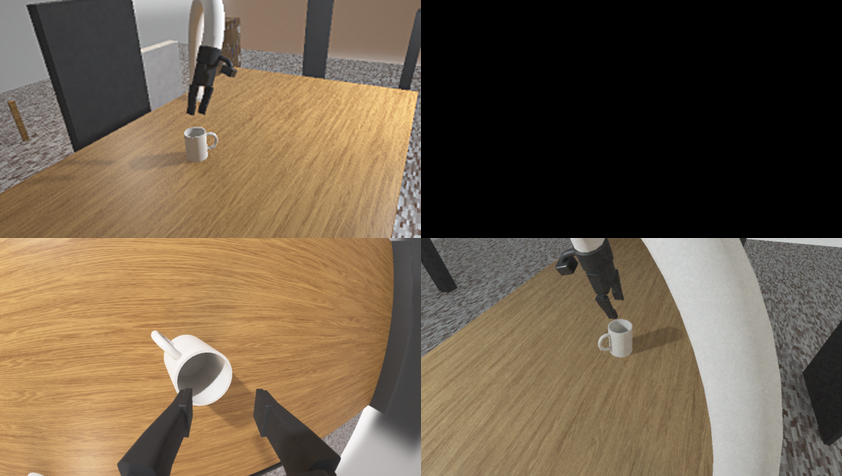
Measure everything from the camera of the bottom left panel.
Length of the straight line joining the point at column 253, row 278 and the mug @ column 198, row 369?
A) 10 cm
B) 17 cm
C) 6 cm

B) 17 cm

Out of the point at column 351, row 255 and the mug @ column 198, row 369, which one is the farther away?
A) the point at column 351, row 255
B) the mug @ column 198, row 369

A) the point at column 351, row 255

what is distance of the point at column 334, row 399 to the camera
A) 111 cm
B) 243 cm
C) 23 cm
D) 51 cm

D) 51 cm

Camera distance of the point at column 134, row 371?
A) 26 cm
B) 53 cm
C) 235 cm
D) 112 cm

A) 26 cm

